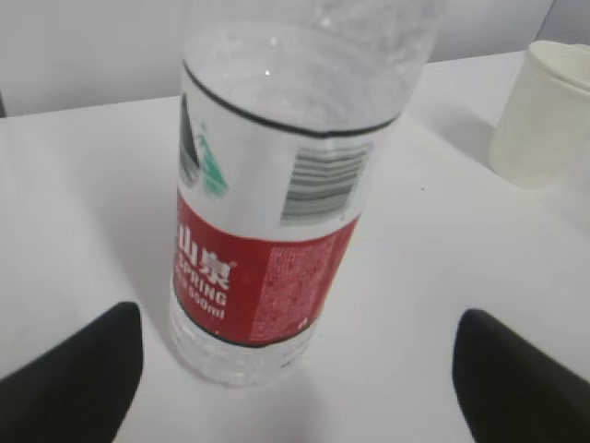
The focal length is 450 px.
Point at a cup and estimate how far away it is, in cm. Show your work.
Position in the image: (544, 126)
Edges: (522, 187), (578, 45)
Size in pixels = √((578 − 522)² + (187 − 45)²) = 153 px
Physical size ≈ 10.9 cm
Depth = focal length × physical size ÷ size in pixels = 450 × 10.9 ÷ 153 = 32.1 cm
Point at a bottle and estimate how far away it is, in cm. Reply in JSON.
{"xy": [265, 251], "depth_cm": 13.2}
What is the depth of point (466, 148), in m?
0.39
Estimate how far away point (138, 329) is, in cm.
10.2
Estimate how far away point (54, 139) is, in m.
0.29
